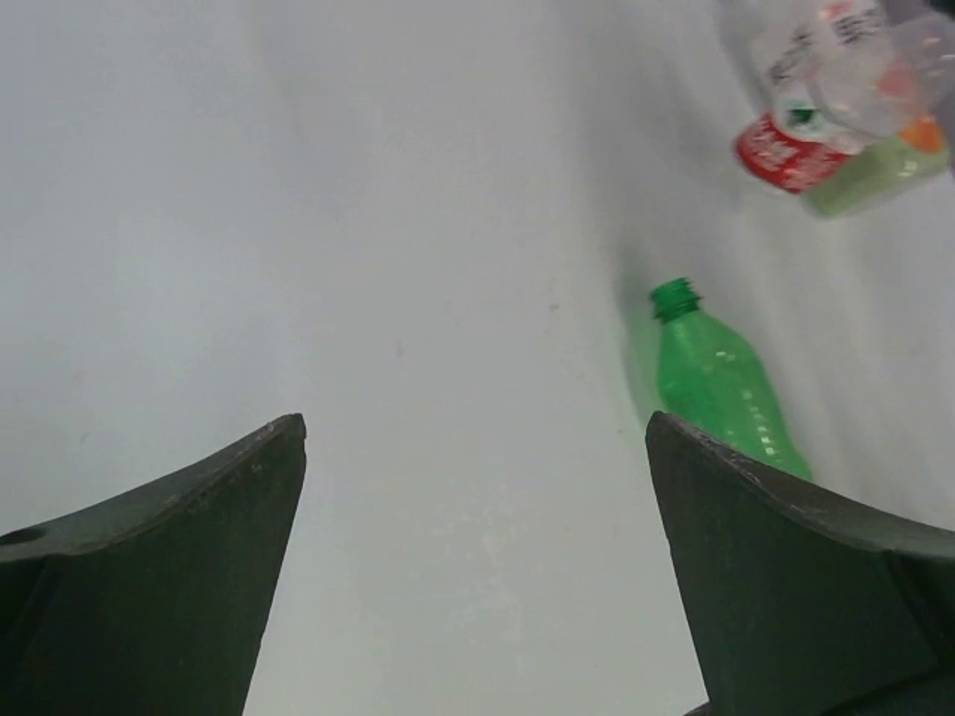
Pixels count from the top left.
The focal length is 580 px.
Is the small green bottle seen at (711,373) more or less of a hazard to an arm working on the right side of the view than to one on the left?
Answer:
more
Should someone push the green cap seen at (675,297) rightward, as the camera sees it, to bring it within the gripper's reach?
Answer:
no
To put the green cap seen at (675,297) at the image centre by sliding the object itself, should it move left or right?
Answer:
left
